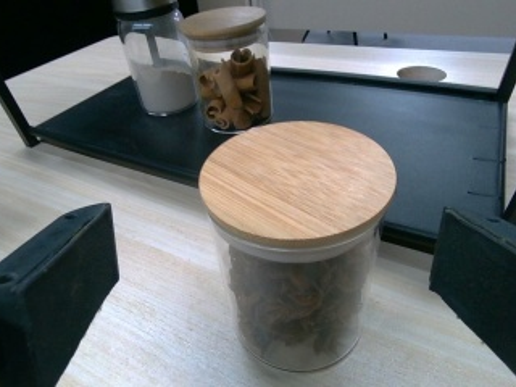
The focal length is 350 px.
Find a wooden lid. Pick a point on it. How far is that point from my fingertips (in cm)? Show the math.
Where the fingertips would meet: at (268, 221), depth ≈ 11.2 cm
Wooden lid: at (299, 179), depth ≈ 12.1 cm
Forward = object depth − fingertip depth = 12.1 − 11.2 = 0.9 cm
Right of the fingertips ≈ 1.1 cm
Down from the fingertips ≈ -1.4 cm
Total distance = √(forward² + right² + down²) = √(0.9² + 1.1² + (-1.4)²) = 2.0 cm
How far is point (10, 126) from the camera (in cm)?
38.7
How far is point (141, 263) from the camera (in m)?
0.214
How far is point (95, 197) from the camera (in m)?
0.271
